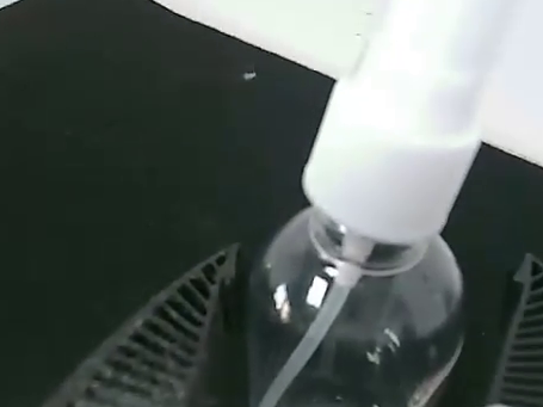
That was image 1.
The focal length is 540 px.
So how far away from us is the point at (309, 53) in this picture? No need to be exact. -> 335 millimetres
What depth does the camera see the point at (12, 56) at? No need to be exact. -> 338 millimetres
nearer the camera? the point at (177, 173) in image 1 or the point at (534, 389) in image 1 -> The point at (534, 389) in image 1
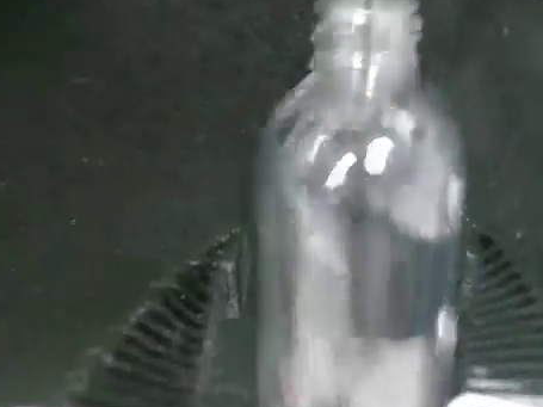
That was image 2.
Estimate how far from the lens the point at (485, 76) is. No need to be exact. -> 123 millimetres
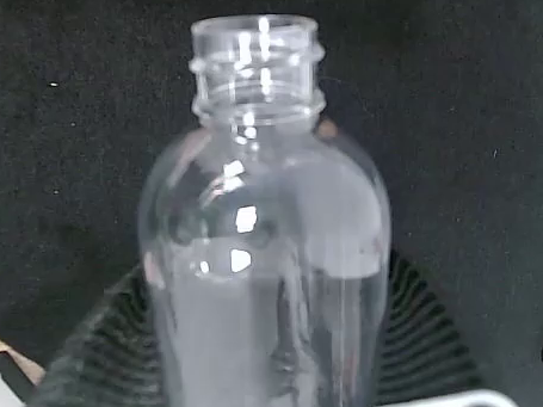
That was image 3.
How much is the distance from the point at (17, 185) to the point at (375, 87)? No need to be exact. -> 136 millimetres
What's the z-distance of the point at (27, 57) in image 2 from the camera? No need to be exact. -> 127 millimetres
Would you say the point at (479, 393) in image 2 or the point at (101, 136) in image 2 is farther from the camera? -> The point at (101, 136) in image 2
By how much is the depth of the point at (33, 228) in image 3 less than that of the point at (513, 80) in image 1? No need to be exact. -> 65 millimetres
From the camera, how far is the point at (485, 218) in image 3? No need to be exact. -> 240 millimetres
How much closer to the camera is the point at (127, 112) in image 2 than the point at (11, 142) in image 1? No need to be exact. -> 148 millimetres
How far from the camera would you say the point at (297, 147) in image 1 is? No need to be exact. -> 271 millimetres
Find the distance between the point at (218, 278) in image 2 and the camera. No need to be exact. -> 110 millimetres
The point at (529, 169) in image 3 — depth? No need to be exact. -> 238 millimetres
